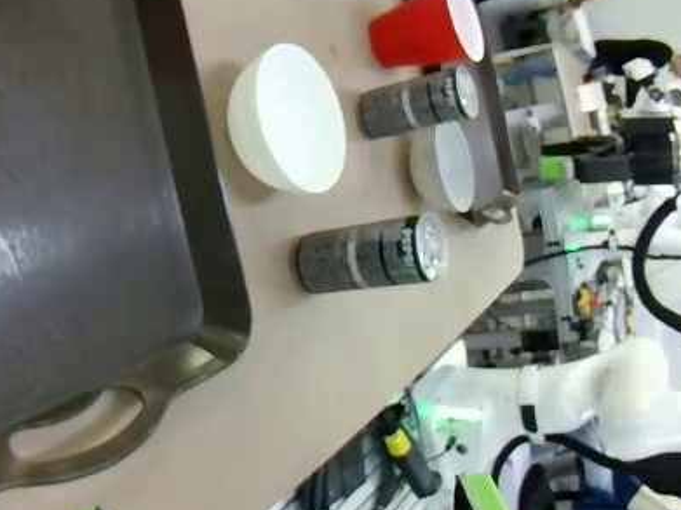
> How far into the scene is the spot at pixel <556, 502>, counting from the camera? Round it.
Around 271 cm.
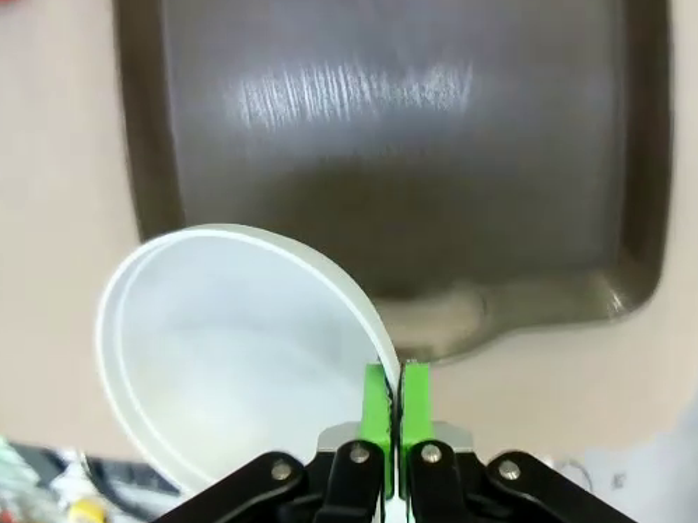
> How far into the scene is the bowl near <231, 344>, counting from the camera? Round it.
Around 17 cm.
